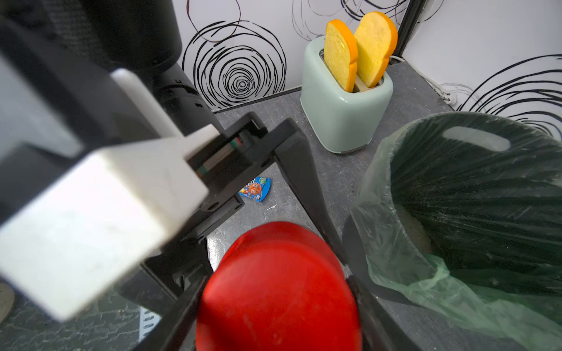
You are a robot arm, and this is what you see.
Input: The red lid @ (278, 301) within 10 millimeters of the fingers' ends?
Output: no
